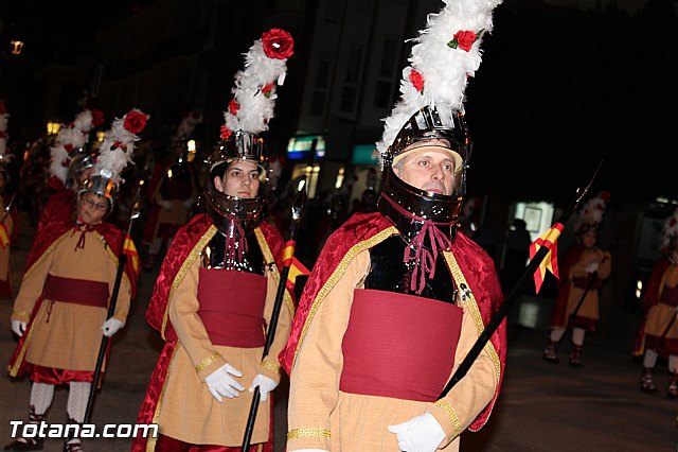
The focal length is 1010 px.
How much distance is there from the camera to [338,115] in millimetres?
36219

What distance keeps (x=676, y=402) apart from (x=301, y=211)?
8.76m

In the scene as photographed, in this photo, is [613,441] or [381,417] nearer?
[381,417]

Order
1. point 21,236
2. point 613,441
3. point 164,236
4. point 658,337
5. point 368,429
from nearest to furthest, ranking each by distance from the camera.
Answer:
point 368,429, point 613,441, point 658,337, point 164,236, point 21,236

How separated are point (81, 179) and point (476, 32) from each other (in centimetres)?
490

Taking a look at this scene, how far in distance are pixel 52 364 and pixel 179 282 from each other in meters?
1.98

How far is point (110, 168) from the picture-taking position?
25.9 feet

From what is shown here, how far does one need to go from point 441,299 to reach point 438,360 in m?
0.26

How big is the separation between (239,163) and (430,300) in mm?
2520

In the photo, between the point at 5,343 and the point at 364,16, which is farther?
the point at 364,16

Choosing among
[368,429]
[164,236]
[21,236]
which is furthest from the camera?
[21,236]

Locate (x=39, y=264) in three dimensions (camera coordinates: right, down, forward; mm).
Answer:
(-2188, 283, 7402)

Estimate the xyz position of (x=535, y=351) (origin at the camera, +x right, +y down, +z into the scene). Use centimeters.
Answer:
(303, 193, 1559)

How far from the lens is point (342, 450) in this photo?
3.95 meters

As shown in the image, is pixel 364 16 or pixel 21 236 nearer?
pixel 21 236

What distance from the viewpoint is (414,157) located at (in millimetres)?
4246

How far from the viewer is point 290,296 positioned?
5992mm

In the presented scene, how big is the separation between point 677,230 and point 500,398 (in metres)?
3.79

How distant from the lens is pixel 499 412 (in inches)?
414

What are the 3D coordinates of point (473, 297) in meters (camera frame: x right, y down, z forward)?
(0.55, 0.29, 4.18)

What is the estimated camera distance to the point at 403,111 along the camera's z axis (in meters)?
4.41

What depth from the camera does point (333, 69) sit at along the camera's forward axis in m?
37.4

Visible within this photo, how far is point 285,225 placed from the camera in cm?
1886
